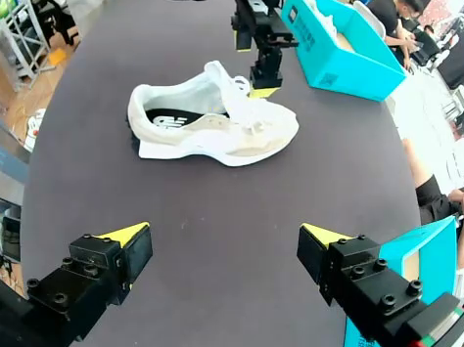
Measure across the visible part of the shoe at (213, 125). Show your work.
Actual size ≈ 15.3 cm
Edge pixels: (197, 75), (227, 165)
Size in pixels = sqrt((227 - 197)^2 + (165 - 75)^2) = 95 px
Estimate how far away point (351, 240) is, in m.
0.075
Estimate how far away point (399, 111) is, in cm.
109.4
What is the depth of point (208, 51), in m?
0.470
